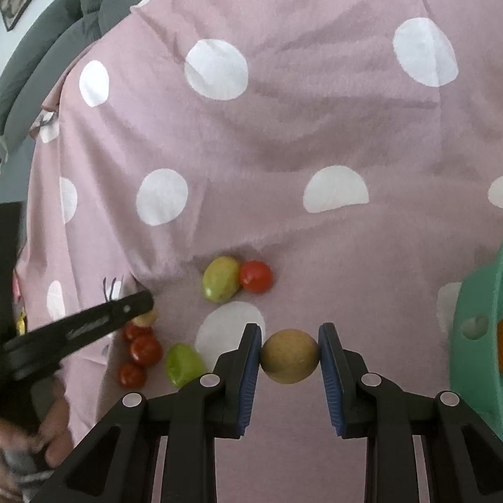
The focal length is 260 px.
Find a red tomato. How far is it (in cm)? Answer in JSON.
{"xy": [255, 273], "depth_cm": 22.2}
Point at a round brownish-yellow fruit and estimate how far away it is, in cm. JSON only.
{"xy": [288, 356], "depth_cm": 10.3}
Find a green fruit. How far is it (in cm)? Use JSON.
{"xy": [219, 280], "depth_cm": 22.3}
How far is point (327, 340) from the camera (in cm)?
10.5
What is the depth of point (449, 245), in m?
0.171
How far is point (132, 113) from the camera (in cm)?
23.3
